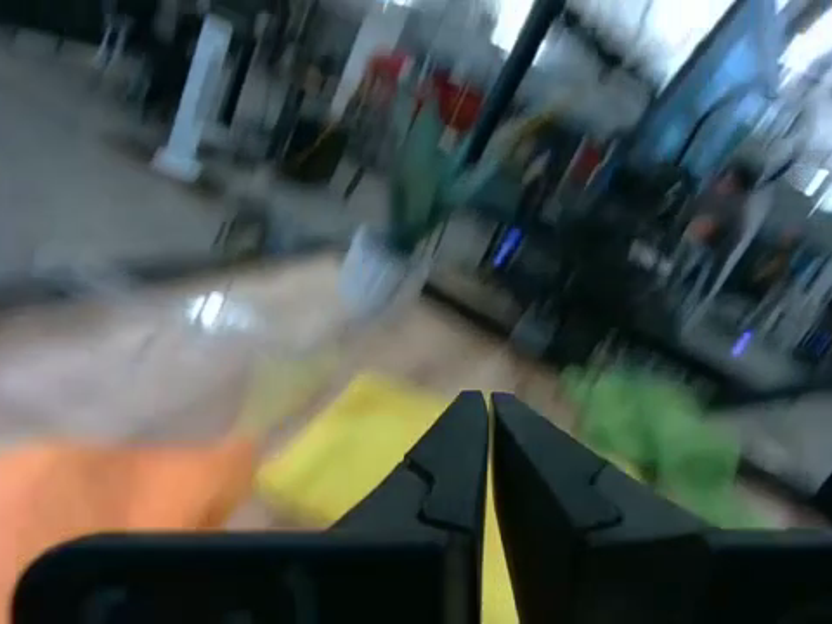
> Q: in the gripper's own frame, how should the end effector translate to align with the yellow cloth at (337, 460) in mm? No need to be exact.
left: 67 mm, down: 130 mm
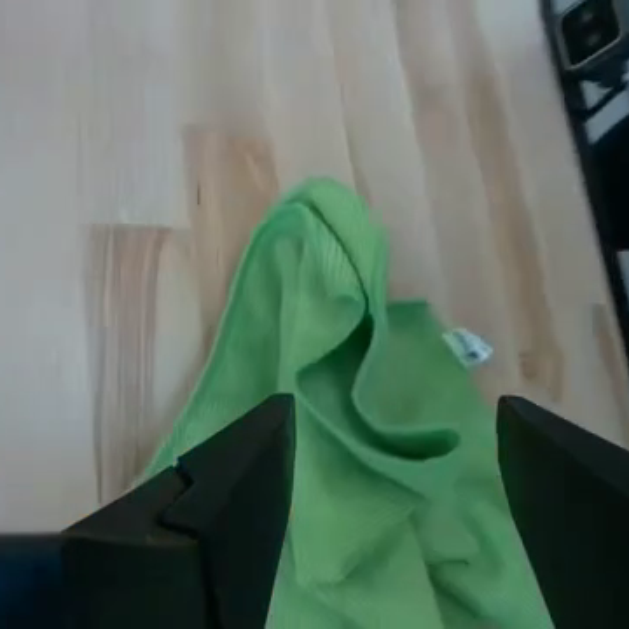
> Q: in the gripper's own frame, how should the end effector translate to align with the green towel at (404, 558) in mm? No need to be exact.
right: 12 mm, down: 100 mm
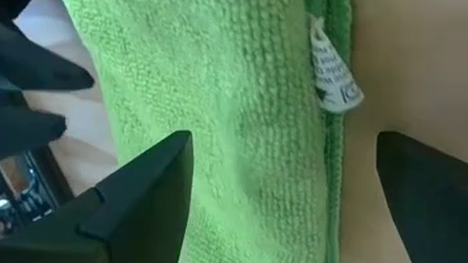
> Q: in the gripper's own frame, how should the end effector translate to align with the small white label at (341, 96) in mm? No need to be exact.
right: 8 mm, up: 19 mm
